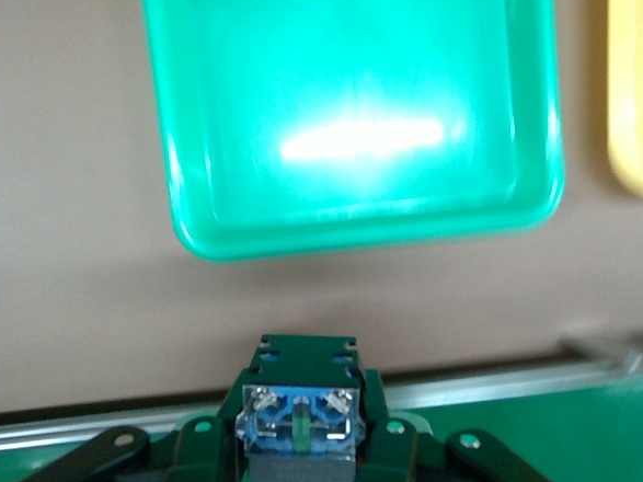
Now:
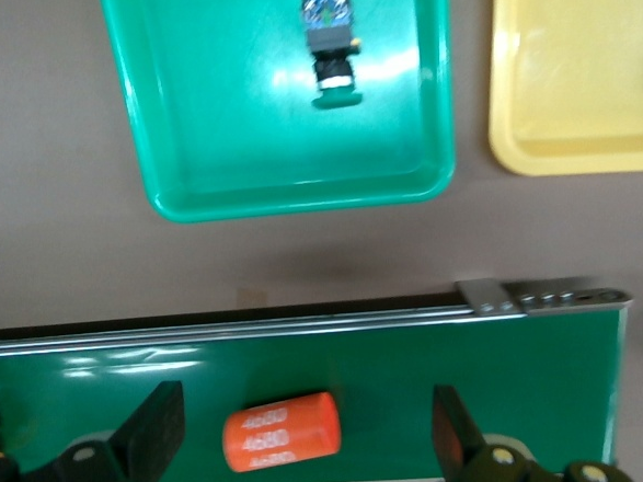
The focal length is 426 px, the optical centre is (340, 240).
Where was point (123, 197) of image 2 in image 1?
[138, 232]
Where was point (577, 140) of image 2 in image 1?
out of view
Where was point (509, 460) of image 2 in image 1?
on the gripper
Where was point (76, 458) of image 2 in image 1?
on the gripper
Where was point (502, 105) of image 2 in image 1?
[621, 112]
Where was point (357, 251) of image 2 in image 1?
[435, 299]
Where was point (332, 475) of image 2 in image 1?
out of view
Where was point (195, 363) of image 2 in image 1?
hidden
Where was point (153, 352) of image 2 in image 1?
hidden
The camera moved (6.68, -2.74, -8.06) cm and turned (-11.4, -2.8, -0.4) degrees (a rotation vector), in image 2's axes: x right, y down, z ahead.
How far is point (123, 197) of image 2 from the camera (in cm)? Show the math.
Same point in image 1: (138, 232)
Lens distortion: small
Corrected for the turn = (138, 232) rotated by (11.4, 2.8, 0.4) degrees = (159, 145)
Shift in y = 145 − 197 = -52 px
Pixels from centre = 145 − 240 = -95 px
Depth = (focal length × move down − pixels from centre × move ahead) ÷ shift = (426 × (-2.74) − (-95) × (-8.06)) ÷ (-52) = (-1167.24 − 765.7) ÷ (-52) = -1932.94 ÷ (-52) = 37.2 cm
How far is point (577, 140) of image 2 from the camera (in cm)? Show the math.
Same point in image 1: out of view, so can't triangulate
Estimated depth ≈ 33.7 cm
